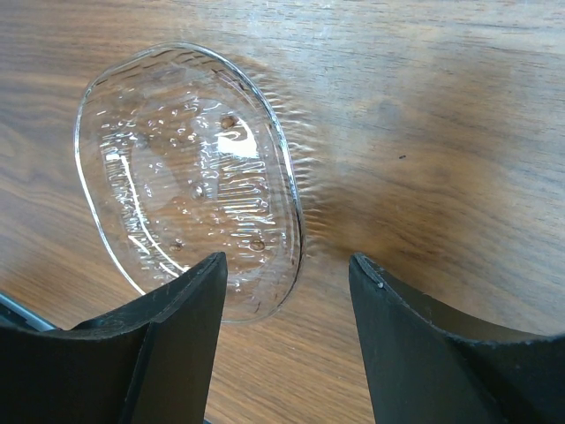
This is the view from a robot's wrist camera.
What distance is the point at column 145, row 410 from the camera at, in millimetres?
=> The point at column 145, row 410 sits about 70 millimetres away.
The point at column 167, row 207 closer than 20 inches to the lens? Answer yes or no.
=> yes
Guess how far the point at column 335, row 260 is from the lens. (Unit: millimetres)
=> Depth: 173 millimetres.
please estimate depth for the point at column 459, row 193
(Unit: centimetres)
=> 14 centimetres, roughly.
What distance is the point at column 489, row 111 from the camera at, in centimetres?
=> 12 centimetres or so.
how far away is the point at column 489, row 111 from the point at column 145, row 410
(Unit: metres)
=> Best guess: 0.14 metres.
